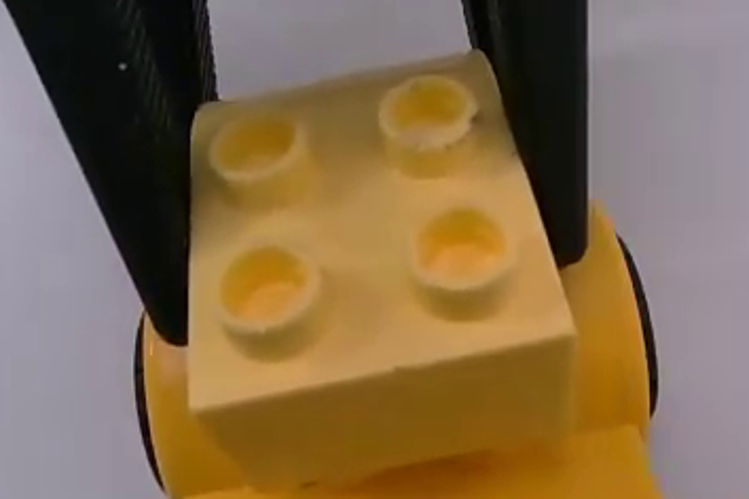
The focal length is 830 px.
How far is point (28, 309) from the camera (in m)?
0.141
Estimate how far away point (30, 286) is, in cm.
14.4
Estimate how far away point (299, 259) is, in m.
0.075
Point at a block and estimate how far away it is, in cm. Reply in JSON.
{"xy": [384, 322], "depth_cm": 7.3}
